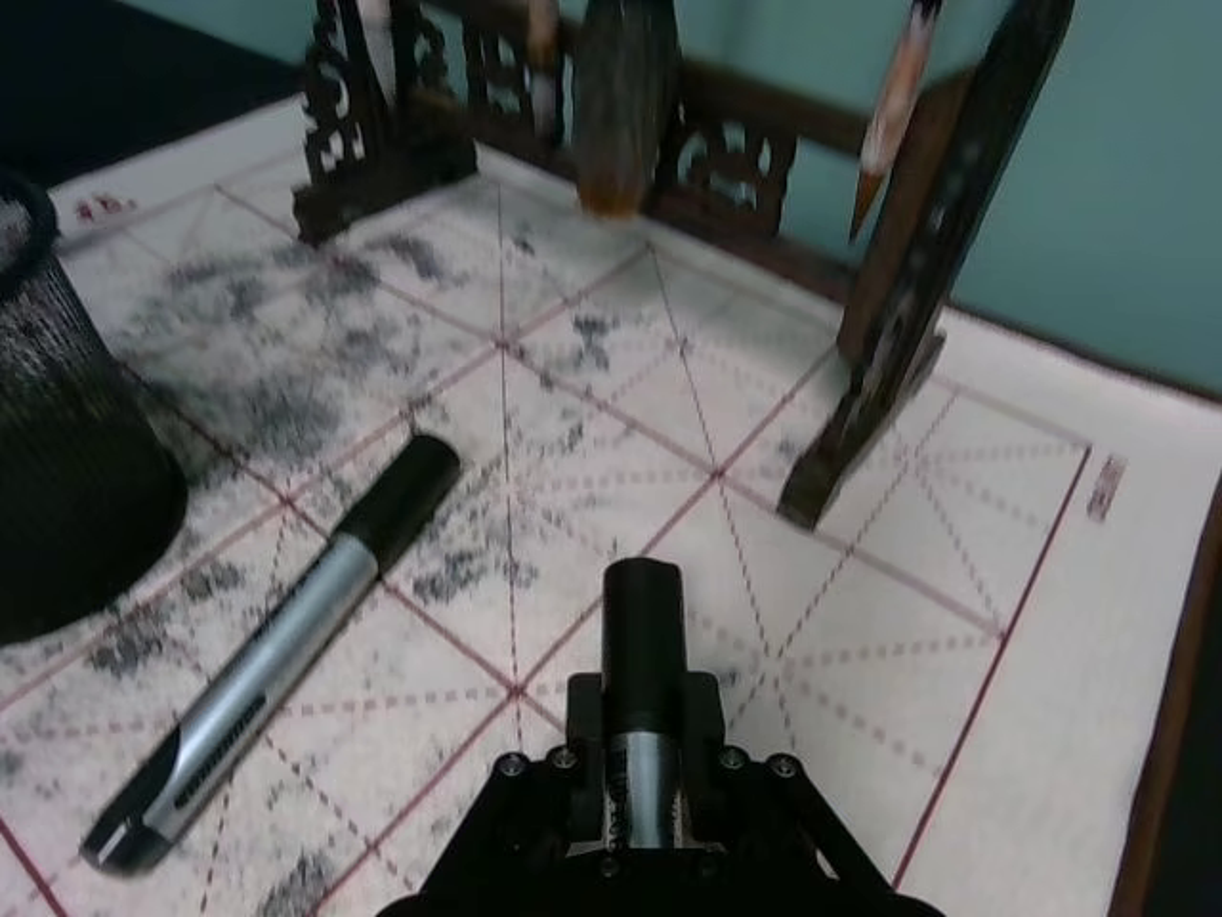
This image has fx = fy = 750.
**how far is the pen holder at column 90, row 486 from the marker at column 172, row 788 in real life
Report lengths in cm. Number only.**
8.2

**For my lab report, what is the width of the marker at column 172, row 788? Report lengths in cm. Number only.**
1.6

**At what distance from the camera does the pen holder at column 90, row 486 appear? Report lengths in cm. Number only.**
19.6

